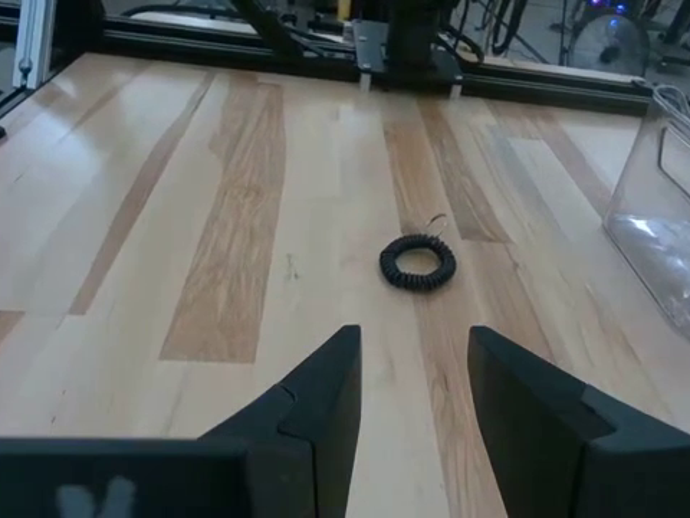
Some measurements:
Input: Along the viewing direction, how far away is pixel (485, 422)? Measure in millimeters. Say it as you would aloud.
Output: ninety-two millimetres
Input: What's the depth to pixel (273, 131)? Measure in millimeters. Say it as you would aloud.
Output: four hundred twenty-nine millimetres
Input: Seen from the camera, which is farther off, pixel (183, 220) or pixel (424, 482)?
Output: pixel (183, 220)
